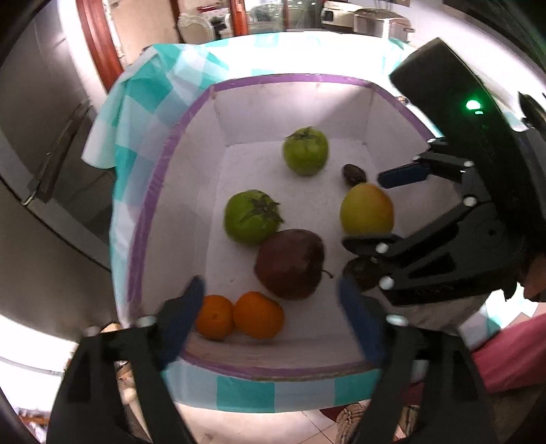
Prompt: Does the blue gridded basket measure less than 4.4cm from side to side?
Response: I don't see a blue gridded basket.

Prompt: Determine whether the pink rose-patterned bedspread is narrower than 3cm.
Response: The camera can't see the pink rose-patterned bedspread from here.

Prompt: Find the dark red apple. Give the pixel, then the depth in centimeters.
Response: (290, 264), 15.9cm

